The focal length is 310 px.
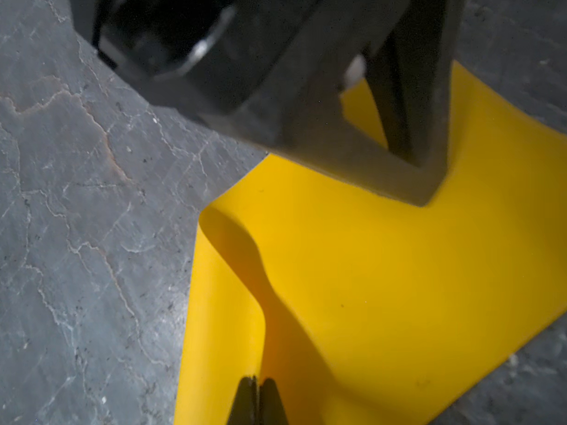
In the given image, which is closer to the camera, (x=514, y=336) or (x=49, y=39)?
(x=514, y=336)

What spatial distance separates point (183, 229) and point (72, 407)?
85mm

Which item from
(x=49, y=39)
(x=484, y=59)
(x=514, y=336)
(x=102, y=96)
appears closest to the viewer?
(x=514, y=336)

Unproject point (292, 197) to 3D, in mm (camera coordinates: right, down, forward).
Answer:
(3, -5, 119)

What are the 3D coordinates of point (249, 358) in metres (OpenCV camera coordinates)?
(-0.012, 0.047, 0.106)

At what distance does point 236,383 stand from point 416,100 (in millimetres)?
99

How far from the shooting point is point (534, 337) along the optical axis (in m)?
0.095

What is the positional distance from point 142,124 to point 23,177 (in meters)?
0.079

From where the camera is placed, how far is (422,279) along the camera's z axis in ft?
0.334

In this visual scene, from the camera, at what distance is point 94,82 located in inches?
6.52

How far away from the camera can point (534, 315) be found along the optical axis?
0.094m

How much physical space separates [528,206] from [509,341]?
3.8 cm

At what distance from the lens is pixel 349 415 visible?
9.8cm

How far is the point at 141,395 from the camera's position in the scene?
11.9cm

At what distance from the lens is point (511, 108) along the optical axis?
0.110m

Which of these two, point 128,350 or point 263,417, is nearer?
point 263,417

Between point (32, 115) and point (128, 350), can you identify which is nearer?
point (128, 350)

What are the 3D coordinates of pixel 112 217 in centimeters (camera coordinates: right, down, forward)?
(-8.2, 0.2, 14.2)

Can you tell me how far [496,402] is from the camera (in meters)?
0.094

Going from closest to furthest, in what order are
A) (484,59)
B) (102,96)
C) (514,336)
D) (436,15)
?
(436,15), (514,336), (484,59), (102,96)

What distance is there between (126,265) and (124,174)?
0.042 m

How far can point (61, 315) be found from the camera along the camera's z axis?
0.448 feet

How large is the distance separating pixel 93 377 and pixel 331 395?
100 millimetres
